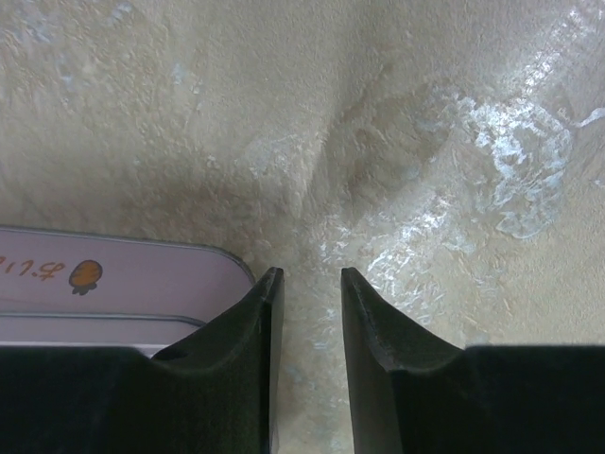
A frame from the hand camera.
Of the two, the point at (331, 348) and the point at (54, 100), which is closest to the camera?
The point at (54, 100).
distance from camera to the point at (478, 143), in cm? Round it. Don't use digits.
Thirteen centimetres.
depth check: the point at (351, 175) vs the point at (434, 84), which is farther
The point at (351, 175).
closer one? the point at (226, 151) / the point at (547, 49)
The point at (547, 49).
